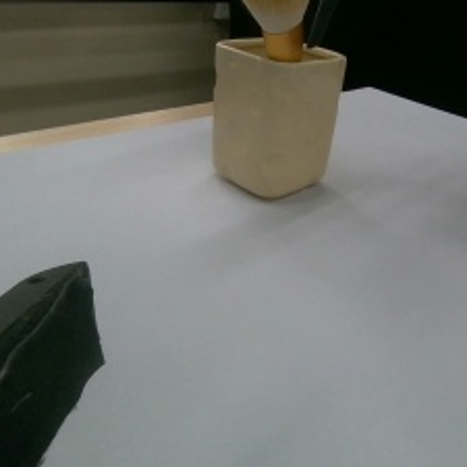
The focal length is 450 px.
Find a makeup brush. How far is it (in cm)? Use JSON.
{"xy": [285, 36], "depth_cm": 29.2}
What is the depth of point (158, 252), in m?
0.296
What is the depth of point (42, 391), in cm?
7.1
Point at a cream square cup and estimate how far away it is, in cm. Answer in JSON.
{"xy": [275, 98], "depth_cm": 31.7}
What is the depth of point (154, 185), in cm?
37.3
